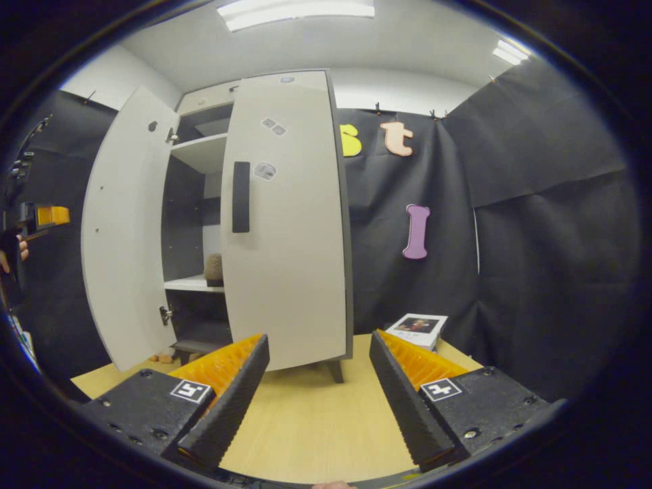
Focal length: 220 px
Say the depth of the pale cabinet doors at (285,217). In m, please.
I'd say 0.429 m.
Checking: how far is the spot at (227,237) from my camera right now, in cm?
Roughly 38.3 cm.
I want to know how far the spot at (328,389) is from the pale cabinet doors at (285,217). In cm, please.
About 48.1 cm.
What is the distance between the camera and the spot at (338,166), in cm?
Looks like 48.2 cm.
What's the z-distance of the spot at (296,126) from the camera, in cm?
Maybe 44.2 cm.
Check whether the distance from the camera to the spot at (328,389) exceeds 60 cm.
No
